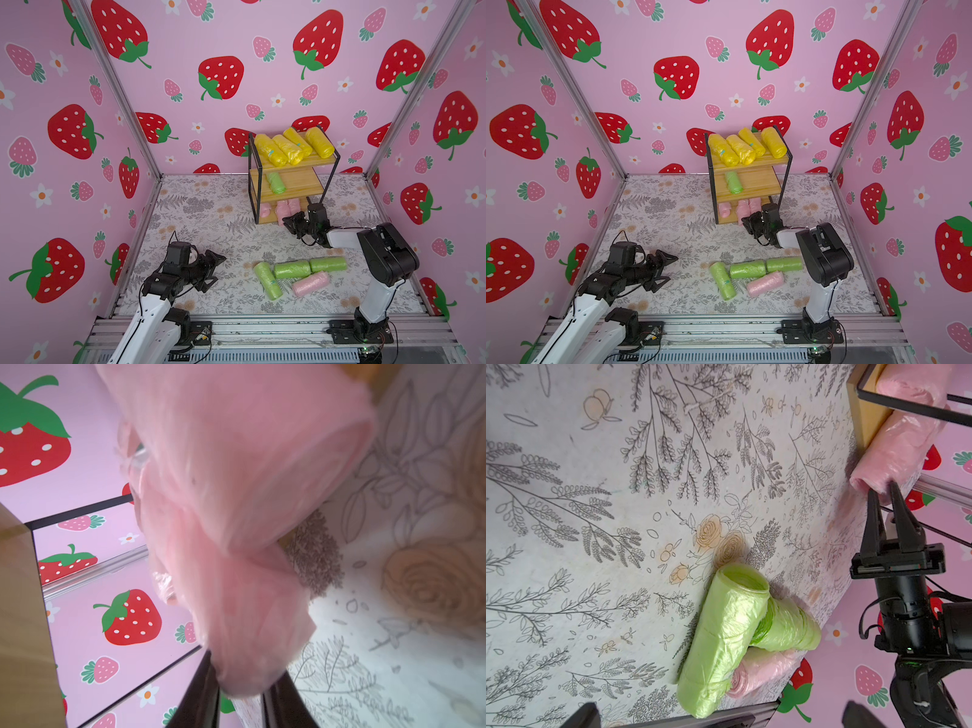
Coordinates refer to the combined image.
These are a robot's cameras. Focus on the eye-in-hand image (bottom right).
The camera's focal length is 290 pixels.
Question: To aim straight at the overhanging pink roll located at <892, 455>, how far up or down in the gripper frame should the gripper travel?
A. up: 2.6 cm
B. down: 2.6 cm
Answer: A

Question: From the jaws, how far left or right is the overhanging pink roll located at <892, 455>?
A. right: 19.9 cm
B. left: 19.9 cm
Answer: A

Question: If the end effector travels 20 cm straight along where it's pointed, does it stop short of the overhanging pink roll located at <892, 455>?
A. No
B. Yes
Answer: B

